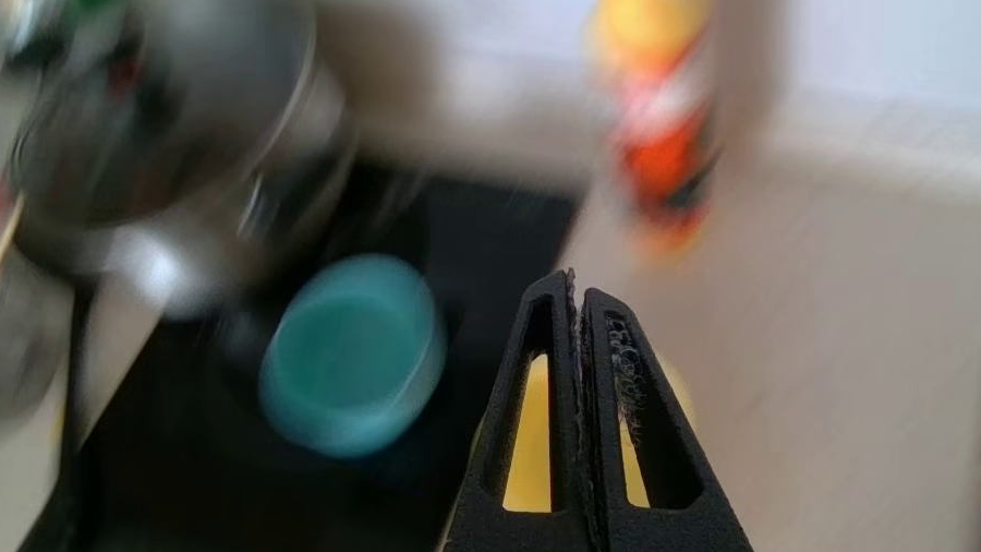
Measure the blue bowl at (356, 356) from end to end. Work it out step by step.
Physical size: about 15.8 cm
Edge pixels: (308, 450), (405, 262)
Apparent size = sqrt((405 - 308)^2 + (450 - 262)^2) = 212 px
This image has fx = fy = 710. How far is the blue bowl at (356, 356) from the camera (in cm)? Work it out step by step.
Depth = focal length * physical size / apparent size = 710 * 15.8 / 212 = 52.9 cm
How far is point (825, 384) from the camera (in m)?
0.446
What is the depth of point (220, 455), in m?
0.517
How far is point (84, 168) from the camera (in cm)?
52.2
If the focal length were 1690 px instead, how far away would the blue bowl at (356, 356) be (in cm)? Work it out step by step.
Depth = focal length * physical size / apparent size = 1690 * 15.8 / 212 = 126.0 cm
